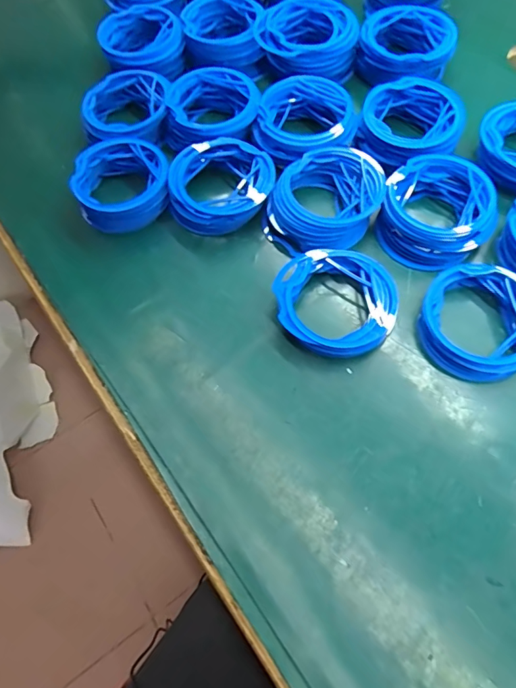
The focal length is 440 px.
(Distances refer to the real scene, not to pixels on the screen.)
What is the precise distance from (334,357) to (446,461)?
0.119 meters

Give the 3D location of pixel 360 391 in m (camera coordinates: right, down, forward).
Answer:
(0.085, 0.040, 0.369)

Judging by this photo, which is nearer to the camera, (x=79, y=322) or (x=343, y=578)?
(x=343, y=578)

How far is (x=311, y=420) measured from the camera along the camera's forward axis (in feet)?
1.194

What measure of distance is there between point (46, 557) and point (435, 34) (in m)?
1.239

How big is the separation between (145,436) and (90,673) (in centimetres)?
88.9

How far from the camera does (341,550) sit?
31.9 cm

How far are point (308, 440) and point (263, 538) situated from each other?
3.19 inches

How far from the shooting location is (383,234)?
0.428 metres

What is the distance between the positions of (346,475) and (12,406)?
1.057 meters

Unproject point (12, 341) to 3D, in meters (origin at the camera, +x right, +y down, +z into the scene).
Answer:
(-0.647, -0.006, 1.166)

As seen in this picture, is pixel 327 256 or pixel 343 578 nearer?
pixel 343 578

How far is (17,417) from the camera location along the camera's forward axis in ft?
3.699

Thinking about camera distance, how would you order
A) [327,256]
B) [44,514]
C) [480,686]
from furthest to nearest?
[44,514] → [327,256] → [480,686]

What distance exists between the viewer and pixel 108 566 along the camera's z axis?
105.8 cm

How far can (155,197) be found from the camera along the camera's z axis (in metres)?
0.435

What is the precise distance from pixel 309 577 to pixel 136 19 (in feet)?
2.112

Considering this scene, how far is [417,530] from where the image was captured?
1.053ft

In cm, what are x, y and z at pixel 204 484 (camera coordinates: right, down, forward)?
(-4.1, 10.7, 34.0)

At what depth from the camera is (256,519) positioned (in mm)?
329

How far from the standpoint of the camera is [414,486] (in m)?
0.333

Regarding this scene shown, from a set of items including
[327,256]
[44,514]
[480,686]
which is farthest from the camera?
[44,514]

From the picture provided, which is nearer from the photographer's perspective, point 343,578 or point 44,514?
point 343,578
